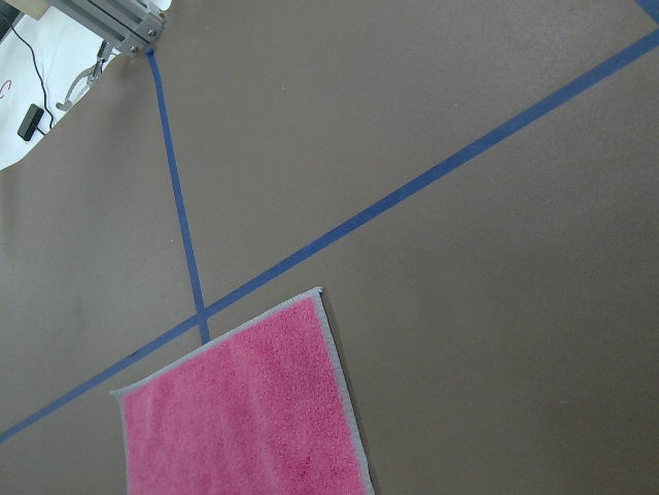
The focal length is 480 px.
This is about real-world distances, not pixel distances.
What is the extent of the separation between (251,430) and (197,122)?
12.45 inches

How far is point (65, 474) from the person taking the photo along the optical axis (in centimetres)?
47.2

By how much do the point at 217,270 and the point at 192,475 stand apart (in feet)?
0.551

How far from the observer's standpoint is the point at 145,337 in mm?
458

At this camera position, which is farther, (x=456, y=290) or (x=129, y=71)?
(x=129, y=71)

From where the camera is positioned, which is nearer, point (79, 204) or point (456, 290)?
point (456, 290)

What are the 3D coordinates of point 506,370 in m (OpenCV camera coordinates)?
(0.102, 0.072, 0.275)

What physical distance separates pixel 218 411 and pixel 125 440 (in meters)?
0.123

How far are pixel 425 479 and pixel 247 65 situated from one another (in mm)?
401

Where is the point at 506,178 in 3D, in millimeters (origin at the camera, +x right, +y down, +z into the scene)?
(113, -43, 304)

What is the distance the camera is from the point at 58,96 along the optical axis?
929 millimetres

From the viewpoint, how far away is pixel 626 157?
0.883ft

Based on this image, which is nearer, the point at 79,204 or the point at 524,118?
the point at 524,118

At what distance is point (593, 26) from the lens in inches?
11.77

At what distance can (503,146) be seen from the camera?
31.1 centimetres

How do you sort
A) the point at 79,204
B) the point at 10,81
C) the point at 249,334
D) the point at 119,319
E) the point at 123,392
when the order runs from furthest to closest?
the point at 10,81 > the point at 79,204 > the point at 119,319 > the point at 123,392 > the point at 249,334

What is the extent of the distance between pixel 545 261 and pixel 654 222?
5.8cm

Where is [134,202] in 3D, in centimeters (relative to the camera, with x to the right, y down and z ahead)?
(-21.7, -4.8, 52.7)

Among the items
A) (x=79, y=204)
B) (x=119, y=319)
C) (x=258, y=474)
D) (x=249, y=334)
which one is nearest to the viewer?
(x=258, y=474)

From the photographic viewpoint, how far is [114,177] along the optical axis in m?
0.562

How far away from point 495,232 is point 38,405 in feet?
1.705

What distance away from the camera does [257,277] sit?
399mm

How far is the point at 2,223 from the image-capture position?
0.696 meters
